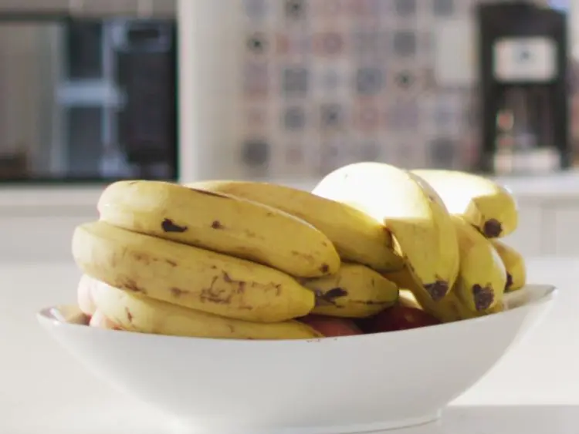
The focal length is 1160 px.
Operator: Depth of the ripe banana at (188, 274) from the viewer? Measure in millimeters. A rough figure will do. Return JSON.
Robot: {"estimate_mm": 723}
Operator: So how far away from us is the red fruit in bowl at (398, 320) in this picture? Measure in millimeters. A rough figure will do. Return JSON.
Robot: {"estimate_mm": 804}
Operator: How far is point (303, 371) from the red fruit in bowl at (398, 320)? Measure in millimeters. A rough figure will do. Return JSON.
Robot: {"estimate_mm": 105}
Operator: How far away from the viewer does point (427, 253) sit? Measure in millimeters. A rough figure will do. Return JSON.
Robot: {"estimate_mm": 762}
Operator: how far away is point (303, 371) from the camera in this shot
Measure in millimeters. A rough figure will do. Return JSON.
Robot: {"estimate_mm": 728}
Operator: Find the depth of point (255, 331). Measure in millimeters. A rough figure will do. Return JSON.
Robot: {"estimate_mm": 745}
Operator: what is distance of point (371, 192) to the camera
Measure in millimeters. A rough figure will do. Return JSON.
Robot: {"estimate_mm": 832}
